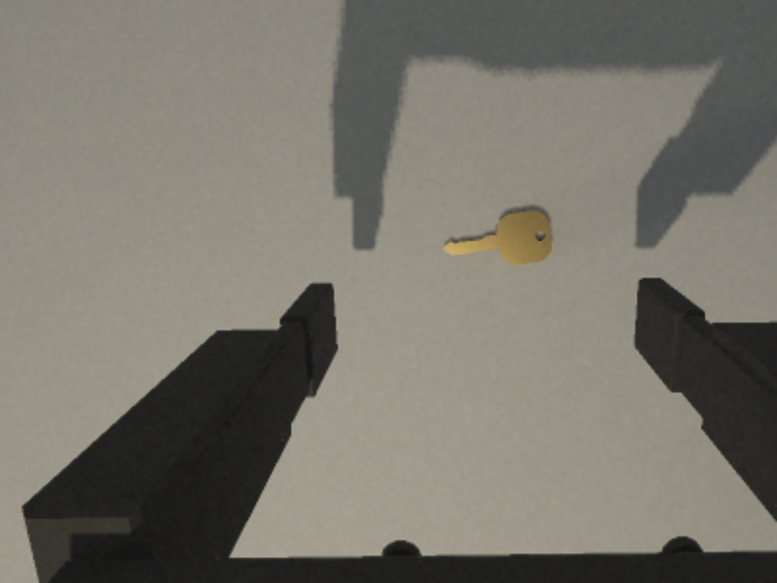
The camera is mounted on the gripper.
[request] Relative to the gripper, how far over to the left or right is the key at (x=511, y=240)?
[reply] Right by 1.3 cm.
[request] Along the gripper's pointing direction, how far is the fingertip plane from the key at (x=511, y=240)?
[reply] 4.2 cm.
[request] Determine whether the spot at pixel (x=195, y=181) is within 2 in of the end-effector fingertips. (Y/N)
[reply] N.
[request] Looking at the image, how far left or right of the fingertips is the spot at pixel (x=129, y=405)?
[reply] Left by 15.3 cm.
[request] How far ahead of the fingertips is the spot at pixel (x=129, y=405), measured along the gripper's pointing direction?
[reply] 4.4 cm.
